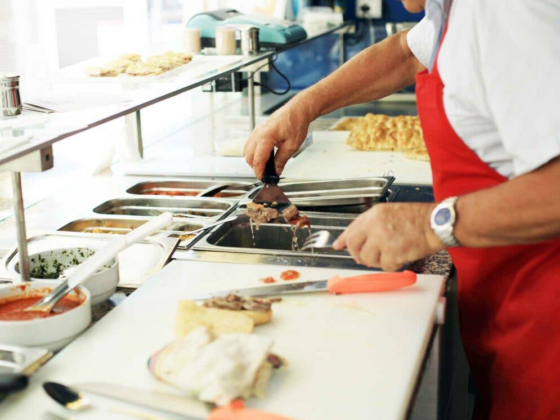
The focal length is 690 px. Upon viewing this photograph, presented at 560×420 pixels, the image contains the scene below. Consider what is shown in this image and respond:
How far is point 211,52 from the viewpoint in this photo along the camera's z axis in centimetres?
242

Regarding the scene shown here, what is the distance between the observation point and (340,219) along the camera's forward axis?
175 centimetres

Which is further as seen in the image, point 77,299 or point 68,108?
point 68,108

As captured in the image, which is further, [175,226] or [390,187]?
[390,187]

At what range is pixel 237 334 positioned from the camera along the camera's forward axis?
103 cm

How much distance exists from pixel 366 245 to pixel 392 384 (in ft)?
0.82

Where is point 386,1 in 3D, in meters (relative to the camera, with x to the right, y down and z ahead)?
(0.74, -1.44, 4.80)

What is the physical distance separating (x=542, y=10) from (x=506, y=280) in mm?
529

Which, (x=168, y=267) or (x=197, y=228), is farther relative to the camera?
(x=197, y=228)

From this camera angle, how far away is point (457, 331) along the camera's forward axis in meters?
1.68

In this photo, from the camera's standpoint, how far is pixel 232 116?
129 inches

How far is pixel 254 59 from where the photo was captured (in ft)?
7.42

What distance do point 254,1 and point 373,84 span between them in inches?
91.1

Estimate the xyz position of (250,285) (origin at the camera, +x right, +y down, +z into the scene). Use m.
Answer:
(-0.06, 0.15, 1.36)

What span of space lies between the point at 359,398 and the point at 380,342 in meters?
0.18

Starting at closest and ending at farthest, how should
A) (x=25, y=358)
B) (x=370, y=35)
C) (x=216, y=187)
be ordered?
1. (x=25, y=358)
2. (x=216, y=187)
3. (x=370, y=35)

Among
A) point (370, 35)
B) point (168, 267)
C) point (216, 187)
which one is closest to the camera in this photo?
point (168, 267)

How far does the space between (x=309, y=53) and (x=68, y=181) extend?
2.82 metres

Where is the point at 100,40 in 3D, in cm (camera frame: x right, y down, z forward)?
(-88, -83, 340)

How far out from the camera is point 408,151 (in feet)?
8.56

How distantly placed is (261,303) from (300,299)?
0.40 ft

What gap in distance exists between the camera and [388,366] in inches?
41.3

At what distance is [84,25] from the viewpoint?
3.41 m
